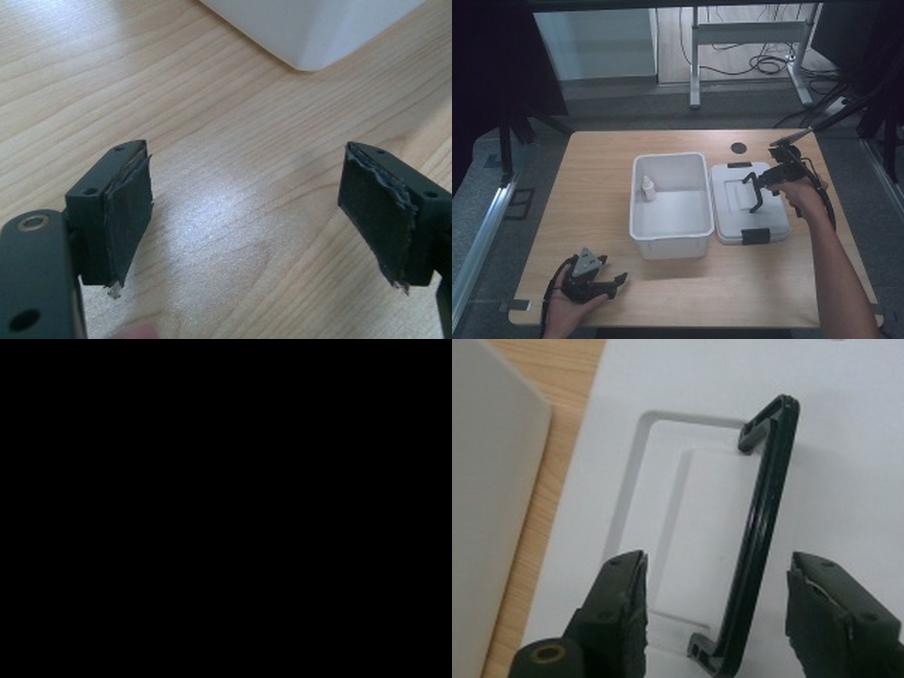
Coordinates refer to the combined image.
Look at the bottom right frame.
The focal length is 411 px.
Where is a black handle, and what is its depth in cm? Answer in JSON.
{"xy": [756, 537], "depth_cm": 14.0}
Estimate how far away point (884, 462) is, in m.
0.169
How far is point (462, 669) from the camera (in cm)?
22.2
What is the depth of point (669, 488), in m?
0.196
